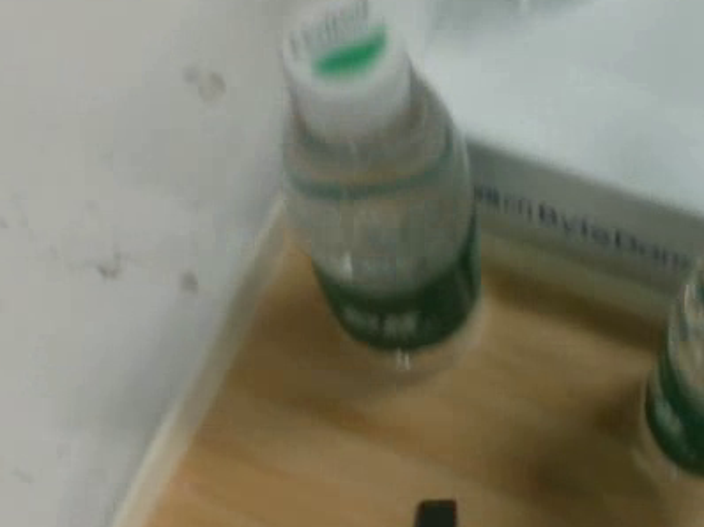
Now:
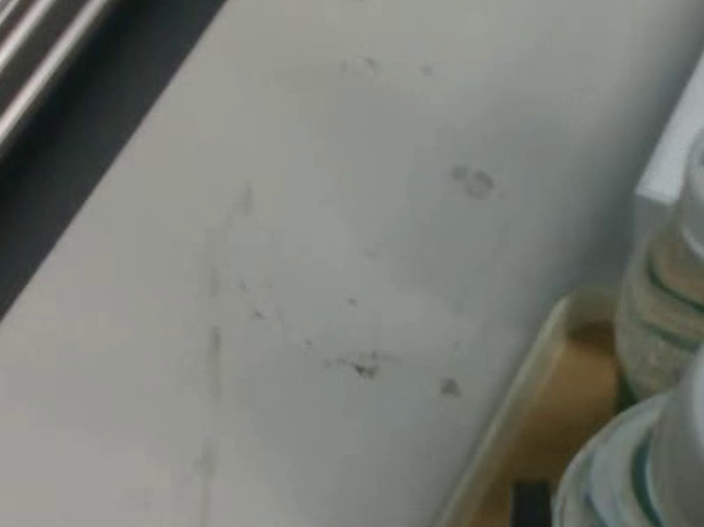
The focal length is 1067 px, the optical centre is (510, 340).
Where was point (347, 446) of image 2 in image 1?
[94, 342]
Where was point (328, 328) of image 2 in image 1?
[71, 233]
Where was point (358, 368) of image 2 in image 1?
[101, 270]
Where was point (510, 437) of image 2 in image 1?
[246, 323]
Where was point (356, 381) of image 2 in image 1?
[100, 282]
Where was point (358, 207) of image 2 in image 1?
[95, 115]
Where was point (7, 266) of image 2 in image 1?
out of view
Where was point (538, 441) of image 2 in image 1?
[273, 325]
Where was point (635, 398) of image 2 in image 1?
[322, 276]
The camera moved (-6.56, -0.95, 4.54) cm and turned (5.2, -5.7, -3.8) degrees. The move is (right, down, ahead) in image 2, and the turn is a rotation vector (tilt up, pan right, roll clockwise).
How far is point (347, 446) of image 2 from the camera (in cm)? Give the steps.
Same point in image 1: (94, 342)
Lens distortion: small
Without the rotation = (94, 342) rotated by (-5.2, 5.7, 3.8) degrees = (209, 414)
Shift in x = 209 - 347 = -138 px
Pixels from centre = 209 - 510 = -301 px
Depth = (focal length · move right - pixels from centre · move ahead) / shift = (1067 · (-6.56) - (-301) · 4.54) / (-138) = (-6999.52 - (-1366.54)) / (-138) = -5632.98 / (-138) = 40.8 cm
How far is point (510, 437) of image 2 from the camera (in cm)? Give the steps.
Same point in image 1: (246, 323)
Lens distortion: small
Without the rotation = (246, 323) rotated by (-5.2, 5.7, 3.8) degrees = (354, 406)
Shift in x = 354 - 510 = -156 px
Pixels from centre = 354 - 510 = -156 px
Depth = (focal length · move right - pixels from centre · move ahead) / shift = (1067 · (-6.56) - (-156) · 4.54) / (-156) = (-6999.52 - (-708.24)) / (-156) = -6291.28 / (-156) = 40.3 cm
